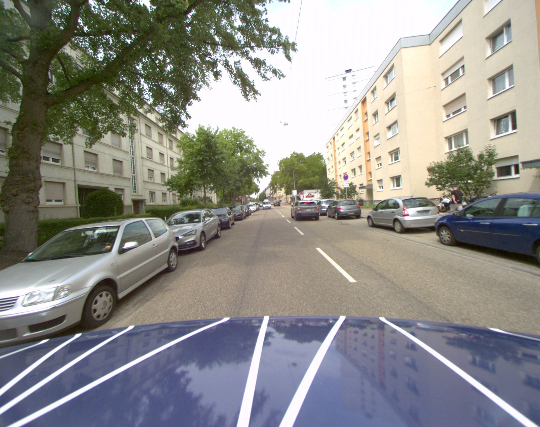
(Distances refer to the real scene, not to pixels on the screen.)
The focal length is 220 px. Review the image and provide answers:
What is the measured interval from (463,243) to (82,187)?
24.9 meters

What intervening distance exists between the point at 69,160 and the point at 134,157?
9.94m

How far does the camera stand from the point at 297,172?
2960 inches

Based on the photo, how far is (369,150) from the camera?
30860mm

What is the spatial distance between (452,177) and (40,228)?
2417cm

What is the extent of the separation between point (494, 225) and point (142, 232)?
25.8 feet

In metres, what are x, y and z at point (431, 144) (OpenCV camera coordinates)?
(14.73, -6.33, 20.59)

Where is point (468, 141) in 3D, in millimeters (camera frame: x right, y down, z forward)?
(15651, -5722, 17793)

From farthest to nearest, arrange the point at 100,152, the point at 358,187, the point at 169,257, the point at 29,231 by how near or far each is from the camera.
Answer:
the point at 358,187 → the point at 100,152 → the point at 29,231 → the point at 169,257

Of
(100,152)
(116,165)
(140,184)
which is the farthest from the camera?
(140,184)

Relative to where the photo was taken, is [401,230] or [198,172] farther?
[198,172]

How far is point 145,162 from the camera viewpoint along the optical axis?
28588mm

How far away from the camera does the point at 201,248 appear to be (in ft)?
25.6

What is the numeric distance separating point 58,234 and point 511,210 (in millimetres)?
14244

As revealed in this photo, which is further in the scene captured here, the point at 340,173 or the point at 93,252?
the point at 340,173

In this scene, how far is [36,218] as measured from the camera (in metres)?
7.12

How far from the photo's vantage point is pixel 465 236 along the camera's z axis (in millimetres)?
6028

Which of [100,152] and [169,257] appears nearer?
[169,257]

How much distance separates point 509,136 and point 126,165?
32722 millimetres

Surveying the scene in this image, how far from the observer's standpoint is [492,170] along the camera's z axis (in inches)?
552

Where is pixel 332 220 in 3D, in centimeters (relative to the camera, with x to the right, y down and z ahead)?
(481, 52, 1773)

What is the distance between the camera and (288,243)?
8707 mm

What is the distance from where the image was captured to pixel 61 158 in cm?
1687
